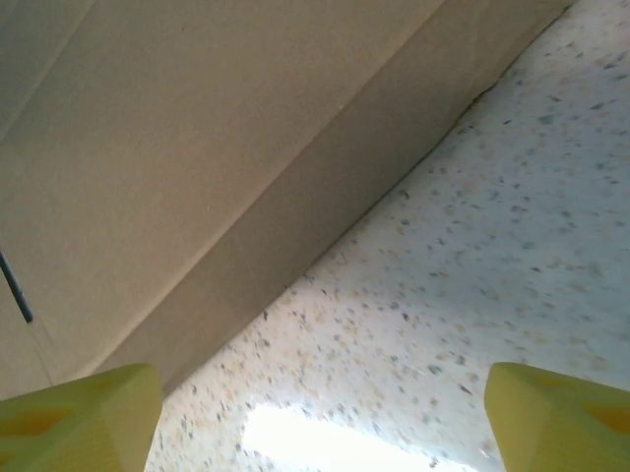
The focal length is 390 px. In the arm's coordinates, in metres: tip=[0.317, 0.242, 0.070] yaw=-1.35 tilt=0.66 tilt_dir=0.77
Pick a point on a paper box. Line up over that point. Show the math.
Paper box: pixel (198, 129)
Where the gripper would land: (379, 343)
Error right in the image ≈ -0.085 m
Error up in the image ≈ 0.097 m
Image right, in the arm's axes = (cos(yaw), sin(yaw)) = (cos(-1.35), sin(-1.35)) = (0.219, -0.976)
Image up, in the arm's axes = (-sin(yaw), cos(yaw)) = (0.976, 0.219)
Move = error right × image right + error up × image up = -0.085 × (0.219, -0.976) + 0.097 × (0.976, 0.219) = (0.076, 0.104) m
Goal = tip + move = (0.317, 0.242) + (0.076, 0.104) = (0.393, 0.346) m
Distance to move = √(0.076² + 0.104²) = 0.129 m
Lined up before the move (within 0.02 m)? 0.129 ≥ 0.02, so no
